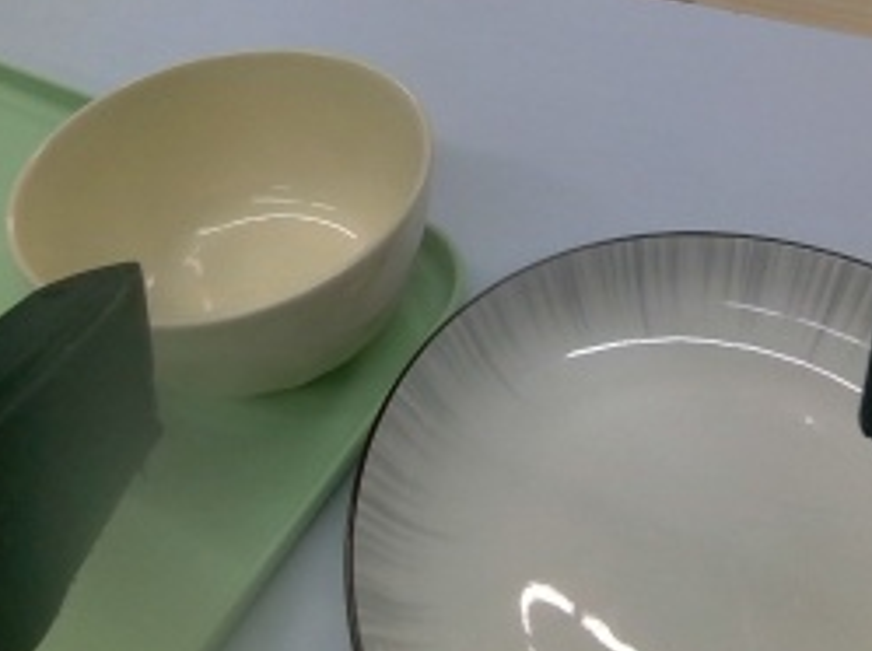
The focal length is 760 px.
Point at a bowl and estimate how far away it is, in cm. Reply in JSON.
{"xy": [232, 176], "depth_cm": 27.7}
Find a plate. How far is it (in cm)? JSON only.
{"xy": [632, 502], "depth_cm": 19.8}
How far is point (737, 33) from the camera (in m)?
0.36
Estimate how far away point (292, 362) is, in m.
0.20
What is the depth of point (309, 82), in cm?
25.8
